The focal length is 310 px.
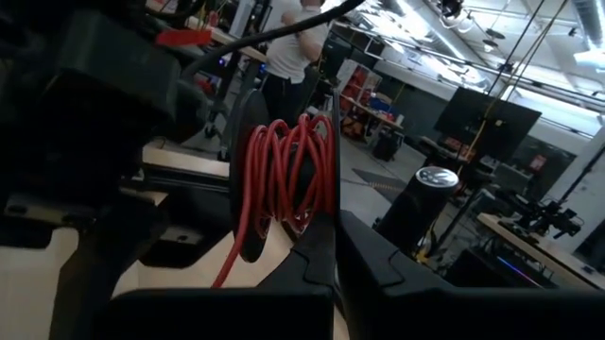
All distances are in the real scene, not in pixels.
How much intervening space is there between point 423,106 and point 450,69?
0.761m

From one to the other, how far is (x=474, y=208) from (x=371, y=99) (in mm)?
3476

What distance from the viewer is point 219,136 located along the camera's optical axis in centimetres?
321.9

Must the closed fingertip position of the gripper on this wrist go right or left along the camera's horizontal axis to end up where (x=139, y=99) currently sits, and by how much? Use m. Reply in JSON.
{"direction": "left", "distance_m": 0.079}

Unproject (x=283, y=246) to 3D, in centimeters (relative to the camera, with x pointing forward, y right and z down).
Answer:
(61.3, -4.3, 14.8)

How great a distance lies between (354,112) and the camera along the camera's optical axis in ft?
19.085

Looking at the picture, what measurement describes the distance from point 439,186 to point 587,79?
490.2cm

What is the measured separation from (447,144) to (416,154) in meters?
2.975

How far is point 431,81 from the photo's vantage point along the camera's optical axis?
525.6cm

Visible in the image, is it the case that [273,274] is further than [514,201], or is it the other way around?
[514,201]

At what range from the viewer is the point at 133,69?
0.126m

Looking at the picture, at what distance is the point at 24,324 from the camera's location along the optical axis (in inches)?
11.57

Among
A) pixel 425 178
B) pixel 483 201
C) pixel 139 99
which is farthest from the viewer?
pixel 483 201

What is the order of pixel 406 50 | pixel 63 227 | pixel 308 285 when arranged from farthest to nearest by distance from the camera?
pixel 406 50, pixel 63 227, pixel 308 285

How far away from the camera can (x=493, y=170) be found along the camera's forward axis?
7.470 feet

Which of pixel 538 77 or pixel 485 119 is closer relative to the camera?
pixel 485 119

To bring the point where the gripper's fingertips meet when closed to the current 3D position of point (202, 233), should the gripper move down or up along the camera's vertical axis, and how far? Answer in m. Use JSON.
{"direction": "down", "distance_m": 0.021}

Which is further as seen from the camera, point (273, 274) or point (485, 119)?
point (485, 119)

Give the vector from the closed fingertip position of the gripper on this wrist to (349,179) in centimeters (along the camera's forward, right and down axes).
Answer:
(404.5, 58.7, 9.5)

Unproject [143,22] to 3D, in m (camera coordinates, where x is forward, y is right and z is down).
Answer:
(0.168, -0.089, -0.082)

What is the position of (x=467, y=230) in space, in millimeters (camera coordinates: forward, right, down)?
(2858, 1518, 556)

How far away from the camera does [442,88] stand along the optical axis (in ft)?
17.009

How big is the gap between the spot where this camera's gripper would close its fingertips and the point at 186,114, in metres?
0.094

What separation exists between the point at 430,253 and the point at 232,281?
2.388m

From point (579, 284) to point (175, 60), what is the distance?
2.385m

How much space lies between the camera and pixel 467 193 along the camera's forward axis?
2507 millimetres

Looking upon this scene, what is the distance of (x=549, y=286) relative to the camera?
183.8cm
